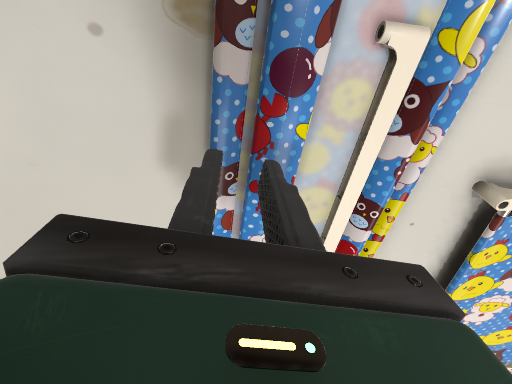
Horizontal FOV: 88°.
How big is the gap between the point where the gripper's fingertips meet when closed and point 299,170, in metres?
0.114

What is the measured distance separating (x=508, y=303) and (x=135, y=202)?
55.7 cm

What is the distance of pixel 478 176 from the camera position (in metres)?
0.296

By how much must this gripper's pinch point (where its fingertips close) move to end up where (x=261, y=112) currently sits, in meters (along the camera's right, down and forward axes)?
(0.015, -0.054, 0.044)

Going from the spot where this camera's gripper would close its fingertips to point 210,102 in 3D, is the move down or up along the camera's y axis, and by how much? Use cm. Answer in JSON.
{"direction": "up", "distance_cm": 6.6}

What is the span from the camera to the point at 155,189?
0.292 metres

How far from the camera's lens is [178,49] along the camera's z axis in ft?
0.699

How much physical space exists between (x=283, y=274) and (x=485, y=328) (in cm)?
57.9

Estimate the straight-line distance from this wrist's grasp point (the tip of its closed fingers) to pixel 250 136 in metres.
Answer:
0.083

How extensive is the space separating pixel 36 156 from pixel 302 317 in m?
0.316

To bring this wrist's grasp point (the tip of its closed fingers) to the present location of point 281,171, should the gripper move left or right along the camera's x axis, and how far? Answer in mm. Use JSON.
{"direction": "right", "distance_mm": 27}

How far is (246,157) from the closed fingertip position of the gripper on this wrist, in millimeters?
89

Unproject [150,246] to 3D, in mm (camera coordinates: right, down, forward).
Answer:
(-26, 14, 66)

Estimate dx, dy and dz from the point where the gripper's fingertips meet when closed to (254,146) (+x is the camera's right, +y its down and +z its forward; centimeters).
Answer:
(0.9, -2.8, 6.4)

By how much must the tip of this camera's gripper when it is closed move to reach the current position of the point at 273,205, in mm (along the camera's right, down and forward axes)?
(20, 22, -51)

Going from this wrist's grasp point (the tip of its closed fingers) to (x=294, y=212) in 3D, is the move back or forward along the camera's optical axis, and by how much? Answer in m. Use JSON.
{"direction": "back", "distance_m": 0.064}

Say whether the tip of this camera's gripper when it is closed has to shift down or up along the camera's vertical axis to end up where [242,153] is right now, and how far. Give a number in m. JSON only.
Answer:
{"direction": "up", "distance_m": 0.024}

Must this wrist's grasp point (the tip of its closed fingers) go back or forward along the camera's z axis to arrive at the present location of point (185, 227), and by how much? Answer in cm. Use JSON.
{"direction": "back", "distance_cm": 9.2}

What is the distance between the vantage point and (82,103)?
23.5cm

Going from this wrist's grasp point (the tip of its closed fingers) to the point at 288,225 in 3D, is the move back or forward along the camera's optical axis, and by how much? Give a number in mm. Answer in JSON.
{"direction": "back", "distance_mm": 74}
